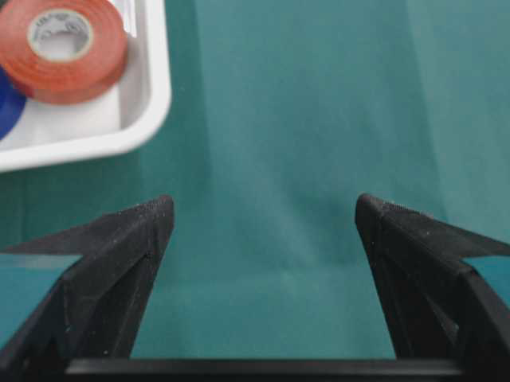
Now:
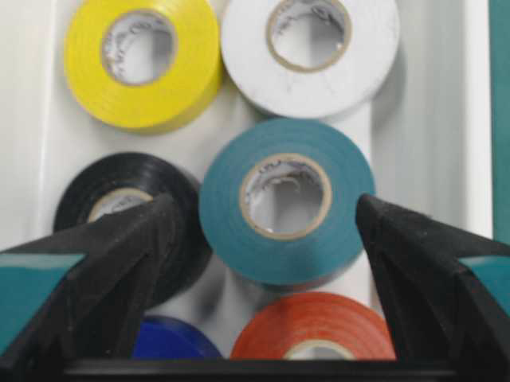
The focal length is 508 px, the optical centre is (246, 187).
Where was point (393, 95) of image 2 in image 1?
out of view
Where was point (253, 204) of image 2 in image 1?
out of view
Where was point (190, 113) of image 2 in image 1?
out of view
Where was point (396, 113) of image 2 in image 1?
out of view
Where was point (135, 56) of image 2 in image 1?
out of view
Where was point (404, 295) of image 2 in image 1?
on the gripper
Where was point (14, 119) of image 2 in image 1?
out of view
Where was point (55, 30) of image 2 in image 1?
out of view
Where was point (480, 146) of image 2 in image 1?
out of view
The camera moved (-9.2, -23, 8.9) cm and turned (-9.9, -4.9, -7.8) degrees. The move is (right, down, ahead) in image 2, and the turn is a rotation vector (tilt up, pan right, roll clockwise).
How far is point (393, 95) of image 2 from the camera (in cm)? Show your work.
Same point in image 1: out of view, so can't triangulate
Depth by eye ≈ 22.5 cm
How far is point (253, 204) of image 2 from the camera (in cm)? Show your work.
Same point in image 1: out of view, so can't triangulate
Depth by eye ≈ 22.6 cm
